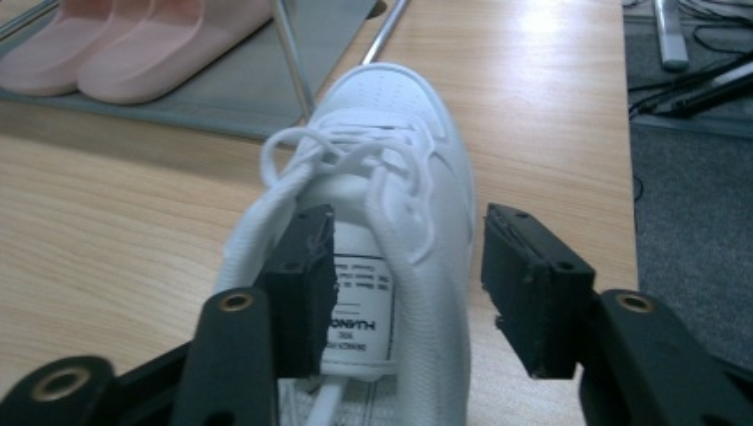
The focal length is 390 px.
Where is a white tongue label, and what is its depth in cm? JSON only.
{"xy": [361, 348], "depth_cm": 14.3}
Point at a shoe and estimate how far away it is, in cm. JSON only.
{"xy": [89, 22], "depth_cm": 39.5}
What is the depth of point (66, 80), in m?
0.352
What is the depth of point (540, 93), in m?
0.301
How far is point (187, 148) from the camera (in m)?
0.306
